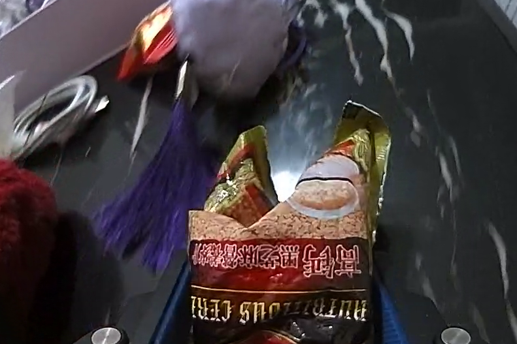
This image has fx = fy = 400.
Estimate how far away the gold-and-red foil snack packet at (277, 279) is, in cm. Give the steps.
Actual size ~ 4.4 cm
Edges: (191, 284), (372, 274)
Size in pixels = sqrt((372 - 191)**2 + (284 - 274)**2) = 181 px
Depth = focal length * actual size / size in pixels = 400 * 4.4 / 181 = 9.7 cm
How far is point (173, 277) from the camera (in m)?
0.096
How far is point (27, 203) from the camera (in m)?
0.140
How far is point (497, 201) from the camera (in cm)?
13.8
